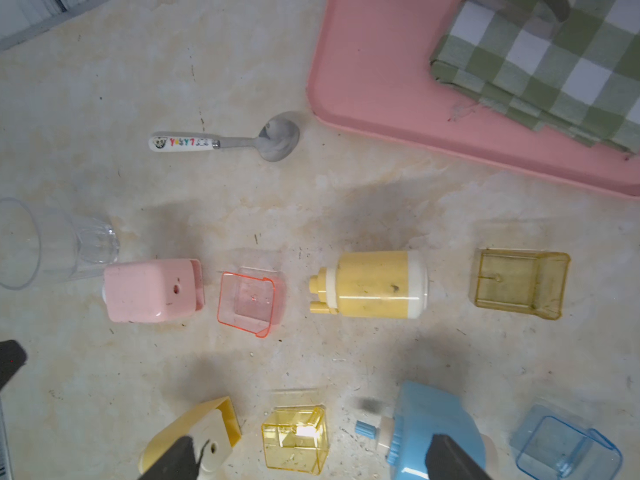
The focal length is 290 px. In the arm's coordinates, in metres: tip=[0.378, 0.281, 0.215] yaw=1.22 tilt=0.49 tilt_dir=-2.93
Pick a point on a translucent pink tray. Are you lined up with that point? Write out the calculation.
Translucent pink tray: at (373, 91)
Spot straight below the gripper: (372, 312)
Error right in the image ≈ -0.002 m
Error up in the image ≈ 0.193 m
Image right, in the arm's axes = (cos(yaw), sin(yaw)) = (cos(1.22), sin(1.22)) = (0.344, 0.939)
Image up, in the arm's axes = (-sin(yaw), cos(yaw)) = (-0.939, 0.344)
Move = error right * image right + error up * image up = -0.002 * (0.344, 0.939) + 0.193 * (-0.939, 0.344) = (-0.182, 0.065) m
Goal = tip + move = (0.378, 0.281) + (-0.182, 0.065) = (0.196, 0.346) m
Distance to move = sqrt((-0.182)^2 + 0.065^2) = 0.193 m
Lined up (within 0.02 m)? 0.193 >= 0.02, so no
